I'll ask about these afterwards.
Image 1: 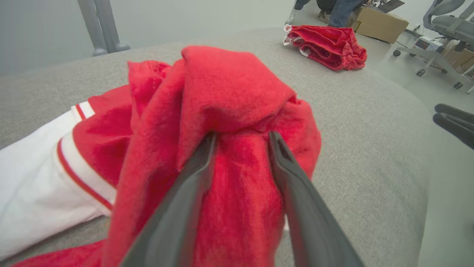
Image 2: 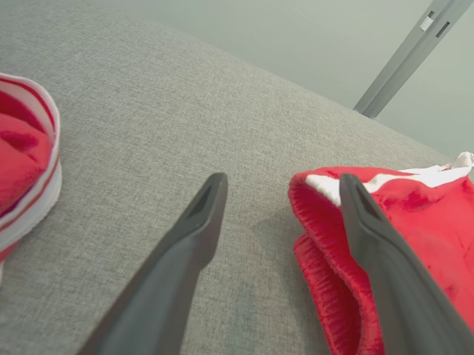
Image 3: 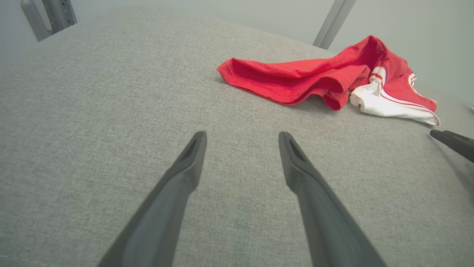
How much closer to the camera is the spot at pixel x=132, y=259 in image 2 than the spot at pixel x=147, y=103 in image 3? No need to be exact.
4 centimeters
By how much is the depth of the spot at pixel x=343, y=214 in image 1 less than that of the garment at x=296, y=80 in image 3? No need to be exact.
6 centimeters
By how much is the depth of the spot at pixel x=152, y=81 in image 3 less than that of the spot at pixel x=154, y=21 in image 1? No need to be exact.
38 centimeters
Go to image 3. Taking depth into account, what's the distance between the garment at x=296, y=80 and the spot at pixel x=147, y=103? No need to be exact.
18 centimeters
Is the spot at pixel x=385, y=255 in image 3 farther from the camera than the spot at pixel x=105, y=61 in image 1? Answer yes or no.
no
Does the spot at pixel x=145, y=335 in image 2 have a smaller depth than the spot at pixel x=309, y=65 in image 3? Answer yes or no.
yes
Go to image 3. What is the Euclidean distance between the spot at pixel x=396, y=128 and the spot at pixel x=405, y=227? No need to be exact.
14 centimeters
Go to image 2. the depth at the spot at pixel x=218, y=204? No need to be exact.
9 centimeters
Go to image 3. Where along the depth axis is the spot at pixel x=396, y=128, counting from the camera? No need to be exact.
25 centimeters
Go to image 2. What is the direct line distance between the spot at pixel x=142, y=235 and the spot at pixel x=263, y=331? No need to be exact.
8 centimeters
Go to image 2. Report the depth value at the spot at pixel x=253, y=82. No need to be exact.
30 centimeters
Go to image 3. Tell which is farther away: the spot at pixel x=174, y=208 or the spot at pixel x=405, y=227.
the spot at pixel x=405, y=227
